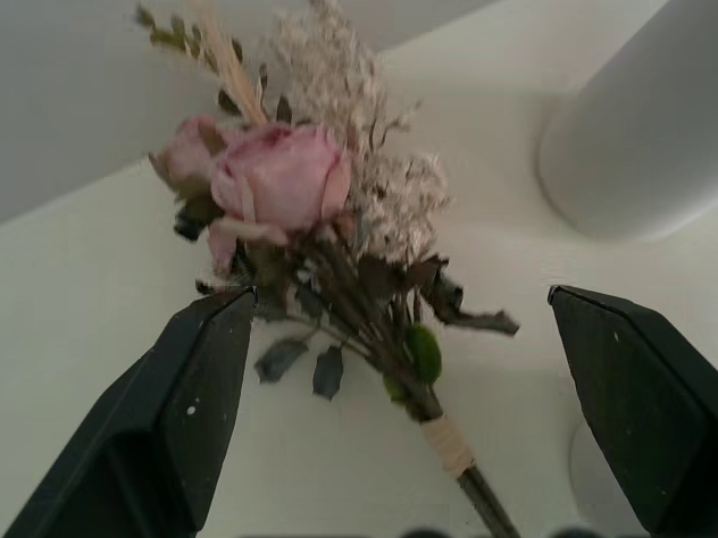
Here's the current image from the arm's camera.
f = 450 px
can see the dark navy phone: False.
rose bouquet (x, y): (324,240)
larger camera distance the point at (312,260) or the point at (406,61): The point at (406,61).
